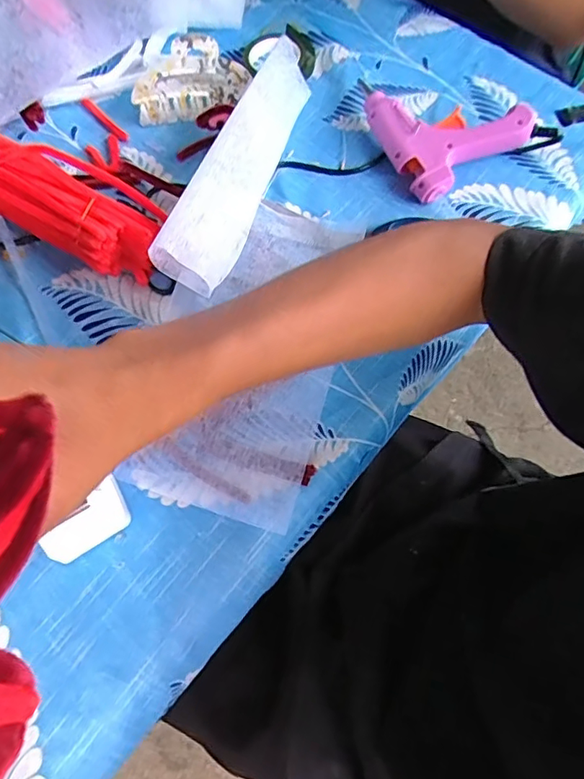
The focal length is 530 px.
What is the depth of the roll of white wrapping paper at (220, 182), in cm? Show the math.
Endpoints: (298, 50), (164, 274)
Physical size ≈ 19.8 cm
Size in pixels = √((298 - 164)² + (274 - 50)²) = 261 px
Depth = focal length × physical size / size in pixels = 530 × 19.8 / 261 = 40.2 cm
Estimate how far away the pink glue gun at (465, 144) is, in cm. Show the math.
Endpoints: (364, 113), (560, 138)
Physical size ≈ 16.6 cm
Size in pixels = √((560 - 364)² + (138 - 113)²) = 198 px
Depth = focal length × physical size / size in pixels = 530 × 16.6 / 198 = 44.4 cm
